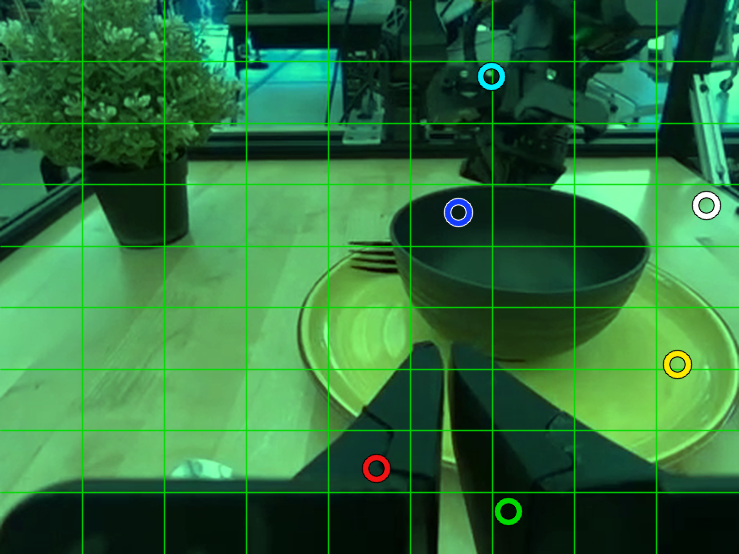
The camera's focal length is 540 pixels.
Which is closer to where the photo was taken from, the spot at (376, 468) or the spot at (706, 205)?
the spot at (376, 468)
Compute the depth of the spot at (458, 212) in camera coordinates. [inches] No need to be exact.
approx. 15 inches
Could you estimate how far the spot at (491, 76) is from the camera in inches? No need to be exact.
approx. 16 inches
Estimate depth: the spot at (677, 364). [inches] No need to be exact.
approx. 13 inches
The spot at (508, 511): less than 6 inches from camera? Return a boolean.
true
